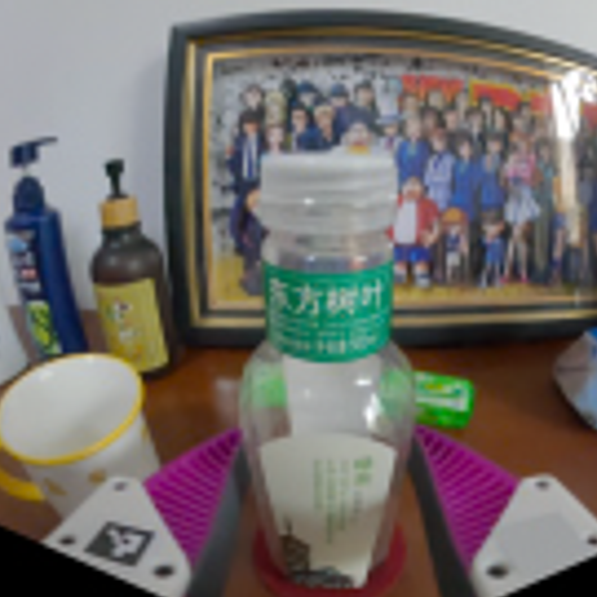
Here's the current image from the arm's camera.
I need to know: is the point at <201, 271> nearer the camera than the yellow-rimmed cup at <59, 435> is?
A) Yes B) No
B

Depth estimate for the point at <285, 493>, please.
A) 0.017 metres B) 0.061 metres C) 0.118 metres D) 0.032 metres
C

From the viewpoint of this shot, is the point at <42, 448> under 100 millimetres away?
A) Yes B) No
B

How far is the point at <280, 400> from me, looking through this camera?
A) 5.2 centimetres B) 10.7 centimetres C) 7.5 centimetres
B

